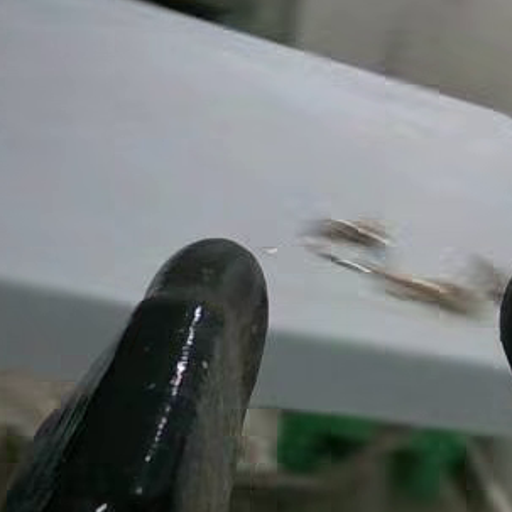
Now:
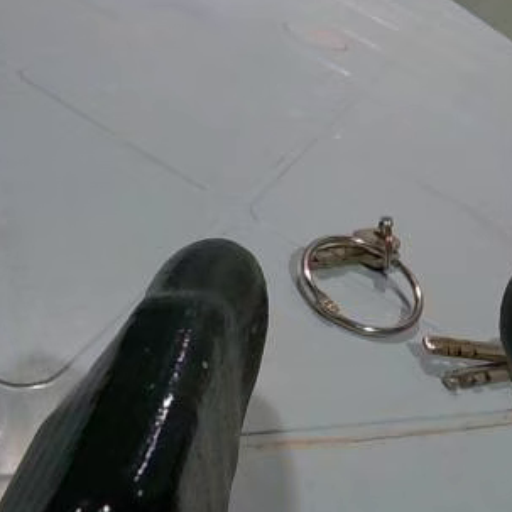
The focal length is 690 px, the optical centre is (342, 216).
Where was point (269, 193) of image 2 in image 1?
[308, 197]
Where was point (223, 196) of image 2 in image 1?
[280, 193]
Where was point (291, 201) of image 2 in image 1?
[321, 202]
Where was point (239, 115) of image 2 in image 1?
[300, 161]
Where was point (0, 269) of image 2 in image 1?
[160, 198]
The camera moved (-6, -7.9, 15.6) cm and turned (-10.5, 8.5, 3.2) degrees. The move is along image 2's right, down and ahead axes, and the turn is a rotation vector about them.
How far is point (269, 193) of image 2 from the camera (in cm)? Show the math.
Same point in image 1: (308, 197)
Lens distortion: small
Corrected for the turn = (308, 197) rotated by (10.5, -8.5, -3.2) degrees = (197, 72)
Parallax in y = 72 − 193 = -121 px
Pixels from centre = 72 − 216 = -144 px
Depth = (focal length × move down − pixels from centre × move ahead) / parallax = (690 × (-7.9) − (-144) × 15.6) / (-121) = (-5451 − (-2246.4)) / (-121) = -3204.6 / (-121) = 26.5 cm
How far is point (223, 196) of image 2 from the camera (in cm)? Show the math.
Same point in image 1: (280, 193)
Lens distortion: small
Corrected for the turn = (280, 193) rotated by (10.5, -8.5, -3.2) degrees = (167, 68)
Parallax in y = 68 − 196 = -128 px
Pixels from centre = 68 − 216 = -148 px
Depth = (focal length × move down − pixels from centre × move ahead) / parallax = (690 × (-7.9) − (-148) × 15.6) / (-128) = (-5451 − (-2308.8)) / (-128) = -3142.2 / (-128) = 24.5 cm
